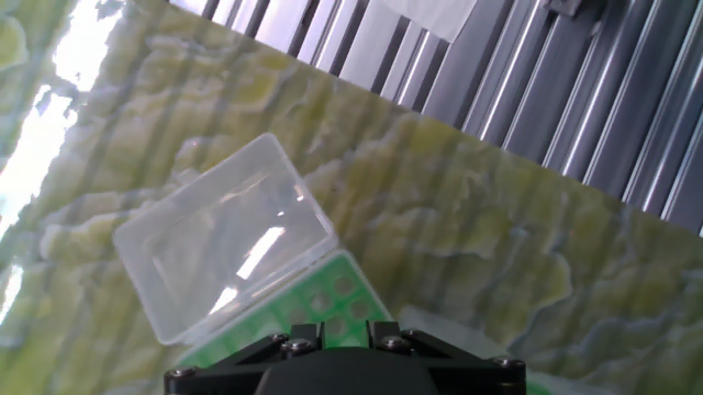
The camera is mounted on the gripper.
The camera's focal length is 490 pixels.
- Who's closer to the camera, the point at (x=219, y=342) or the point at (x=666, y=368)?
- The point at (x=219, y=342) is closer to the camera.
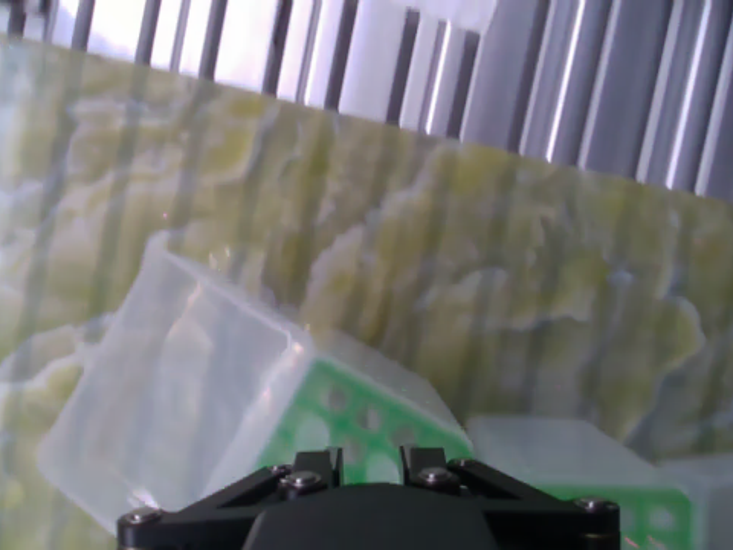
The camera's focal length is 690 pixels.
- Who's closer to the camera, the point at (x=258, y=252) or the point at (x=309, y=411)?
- The point at (x=309, y=411) is closer to the camera.
